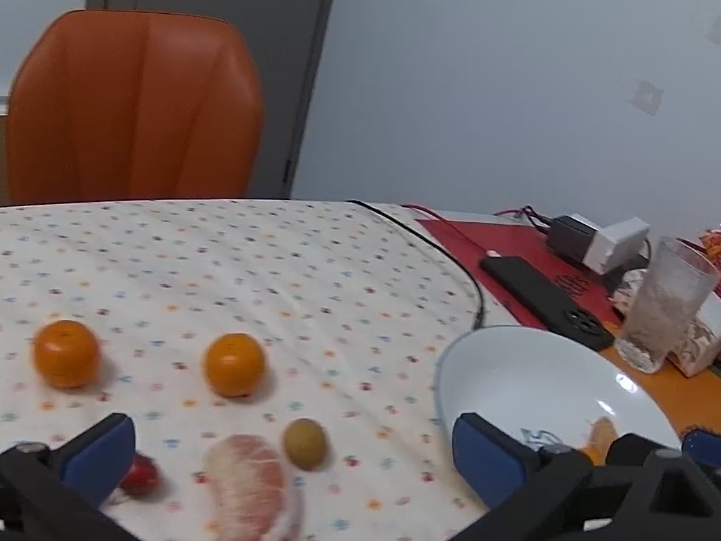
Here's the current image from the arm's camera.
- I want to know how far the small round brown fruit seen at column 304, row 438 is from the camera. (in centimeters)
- Roughly 27.7 cm.
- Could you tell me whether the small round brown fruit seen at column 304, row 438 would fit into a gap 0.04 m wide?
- Yes.
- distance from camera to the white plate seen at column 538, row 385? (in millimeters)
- Roughly 366 mm.
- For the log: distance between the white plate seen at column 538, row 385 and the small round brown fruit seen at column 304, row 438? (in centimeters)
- Roughly 20.5 cm.
